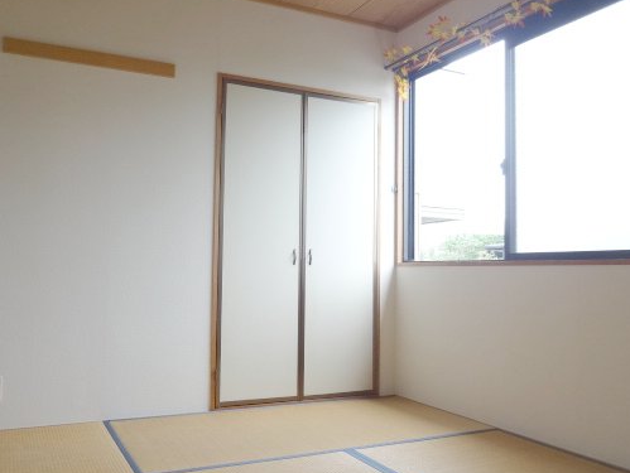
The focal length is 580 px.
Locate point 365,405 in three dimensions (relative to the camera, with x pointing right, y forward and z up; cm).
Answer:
(30, 347, -101)

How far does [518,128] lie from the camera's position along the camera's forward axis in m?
3.12

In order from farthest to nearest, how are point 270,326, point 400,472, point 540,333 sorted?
1. point 270,326
2. point 540,333
3. point 400,472

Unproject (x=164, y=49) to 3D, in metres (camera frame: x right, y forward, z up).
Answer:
(-0.83, 3.20, 1.04)

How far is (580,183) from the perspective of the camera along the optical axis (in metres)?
2.80

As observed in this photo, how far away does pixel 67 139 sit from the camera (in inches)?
115

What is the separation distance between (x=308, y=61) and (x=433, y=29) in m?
0.76

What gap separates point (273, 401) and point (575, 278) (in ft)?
5.78

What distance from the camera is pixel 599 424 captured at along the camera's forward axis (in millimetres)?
2533

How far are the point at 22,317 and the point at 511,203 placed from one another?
8.34ft

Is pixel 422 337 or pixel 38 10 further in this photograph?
pixel 422 337

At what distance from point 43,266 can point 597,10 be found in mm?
2899

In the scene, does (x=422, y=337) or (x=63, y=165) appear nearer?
(x=63, y=165)

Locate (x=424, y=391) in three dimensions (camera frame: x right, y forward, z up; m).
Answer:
(0.66, 3.54, -0.94)

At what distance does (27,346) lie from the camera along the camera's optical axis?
2.80m

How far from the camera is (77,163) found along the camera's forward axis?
9.66ft

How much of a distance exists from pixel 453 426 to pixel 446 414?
10.8 inches

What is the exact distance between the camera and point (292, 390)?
3.45 meters

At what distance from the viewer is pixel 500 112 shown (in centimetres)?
323

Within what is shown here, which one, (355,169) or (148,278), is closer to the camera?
(148,278)

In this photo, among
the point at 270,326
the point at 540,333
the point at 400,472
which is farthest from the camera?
the point at 270,326

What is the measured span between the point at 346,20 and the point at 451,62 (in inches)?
28.5

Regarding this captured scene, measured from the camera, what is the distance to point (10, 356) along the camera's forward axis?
2.76m
